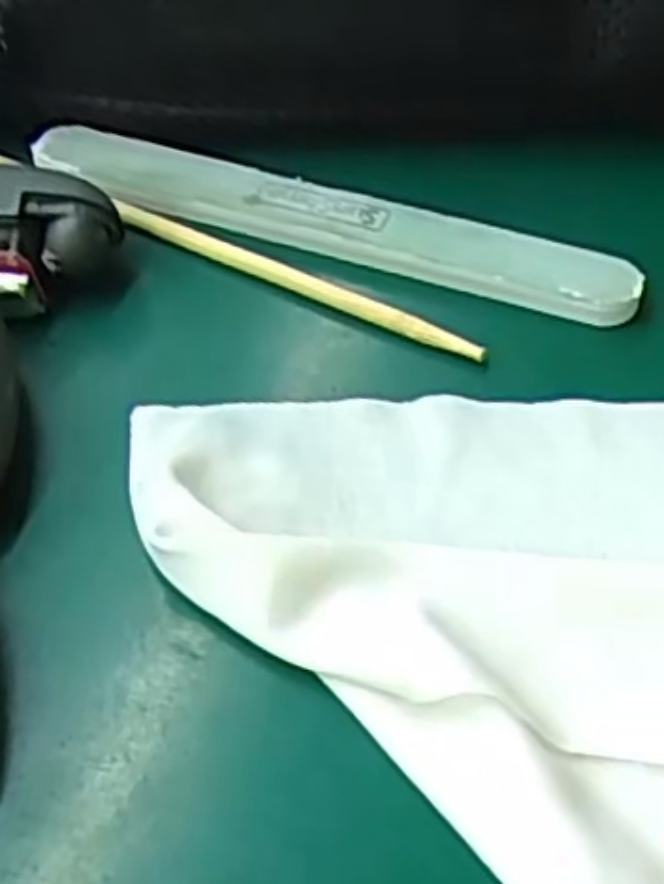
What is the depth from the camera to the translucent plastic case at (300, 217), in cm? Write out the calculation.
Edge pixels: (31, 147), (642, 301)
True span across the line of sight: about 17.0 cm
Span in the image = sqrt((642 - 31)^2 + (301 - 147)^2) = 630 px
Focal length: about 1140 px
Distance = focal length * true span / span in the image = 1140 * 17.0 / 630 = 30.8 cm
